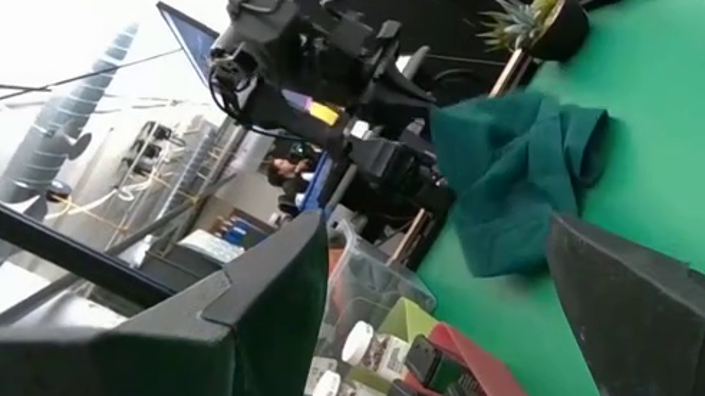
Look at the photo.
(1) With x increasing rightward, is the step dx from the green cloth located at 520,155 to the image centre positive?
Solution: No
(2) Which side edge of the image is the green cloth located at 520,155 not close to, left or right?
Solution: Left
